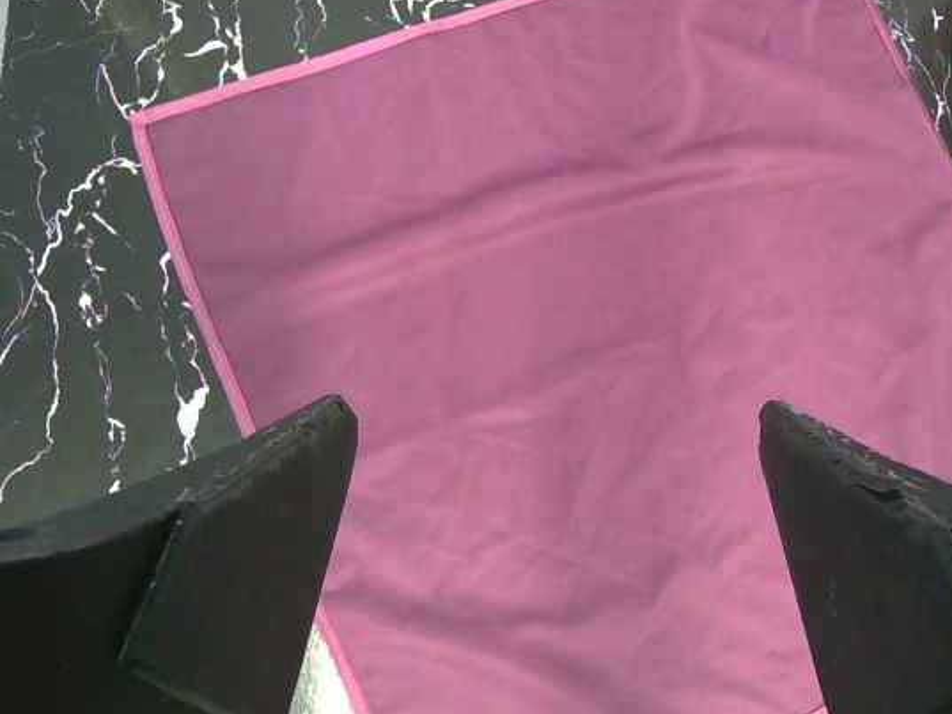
[request] Find the distance between the cloth at (569, 222) and the camera.
[reply] Its depth is about 42.4 centimeters.
